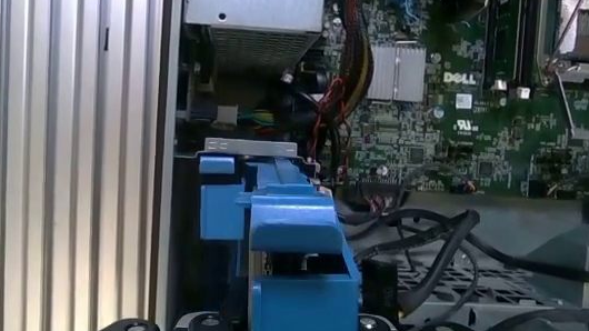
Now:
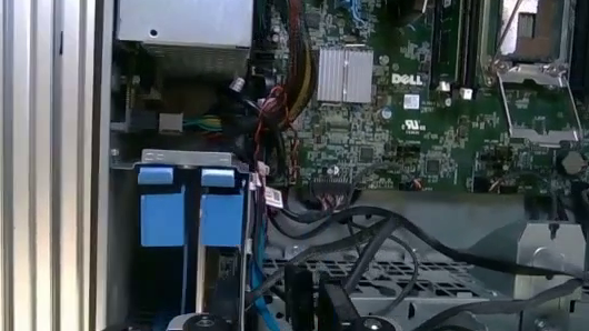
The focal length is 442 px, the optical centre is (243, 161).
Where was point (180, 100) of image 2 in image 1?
[228, 96]
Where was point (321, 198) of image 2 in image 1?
[369, 199]
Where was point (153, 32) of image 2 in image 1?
[222, 16]
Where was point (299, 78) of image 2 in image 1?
[356, 71]
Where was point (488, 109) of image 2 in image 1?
[545, 110]
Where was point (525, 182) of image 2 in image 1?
[584, 187]
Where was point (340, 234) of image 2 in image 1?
[388, 238]
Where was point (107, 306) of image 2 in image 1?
[166, 300]
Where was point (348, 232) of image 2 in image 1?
[397, 236]
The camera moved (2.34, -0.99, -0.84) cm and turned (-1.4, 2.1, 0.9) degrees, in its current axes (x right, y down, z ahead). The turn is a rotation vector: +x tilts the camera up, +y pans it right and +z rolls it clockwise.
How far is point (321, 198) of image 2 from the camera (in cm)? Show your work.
In image 1: (369, 199)
Lens distortion: small
With the camera's turn undone = (369, 199) rotated by (1.4, -2.1, -0.9) degrees = (352, 186)
Shift in x = 352 - 321 = 31 px
Pixels from centre = 352 - 243 = 109 px
Depth = (focal length × move right - pixels from centre × move ahead) / shift = (442 × 2.34 - 109 × (-0.84)) / 31 = (1034.28 - (-91.56)) / 31 = 1125.84 / 31 = 36.3 cm
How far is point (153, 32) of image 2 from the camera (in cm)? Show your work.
In image 1: (222, 16)
Lens distortion: small
With the camera's turn undone = (222, 16) rotated by (1.4, -2.1, -0.9) degrees = (203, 4)
Shift in x = 203 - 153 = 50 px
Pixels from centre = 203 - 243 = -40 px
Depth = (focal length × move right - pixels from centre × move ahead) / shift = (442 × 2.34 - (-40) × (-0.84)) / 50 = (1034.28 - 33.6) / 50 = 1000.68 / 50 = 20.0 cm
